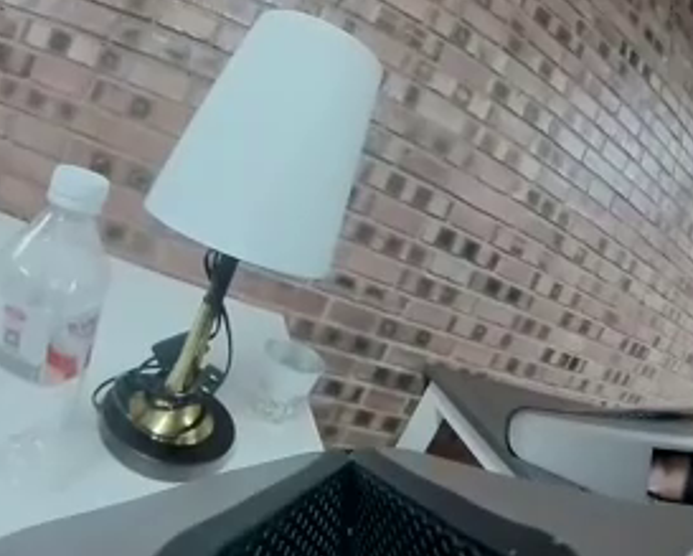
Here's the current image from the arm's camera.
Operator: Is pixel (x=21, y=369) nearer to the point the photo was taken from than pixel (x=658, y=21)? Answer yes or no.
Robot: Yes
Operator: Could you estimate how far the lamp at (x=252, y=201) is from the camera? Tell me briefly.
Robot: 236 mm, roughly.
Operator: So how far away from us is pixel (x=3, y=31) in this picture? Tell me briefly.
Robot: About 486 mm from the camera.
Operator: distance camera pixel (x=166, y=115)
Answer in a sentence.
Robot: Pixel (x=166, y=115) sits about 628 mm away.
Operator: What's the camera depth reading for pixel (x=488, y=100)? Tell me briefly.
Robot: Roughly 785 mm.
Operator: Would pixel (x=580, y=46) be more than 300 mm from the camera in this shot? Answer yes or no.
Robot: Yes
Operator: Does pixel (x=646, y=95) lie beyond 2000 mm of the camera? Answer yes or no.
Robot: No
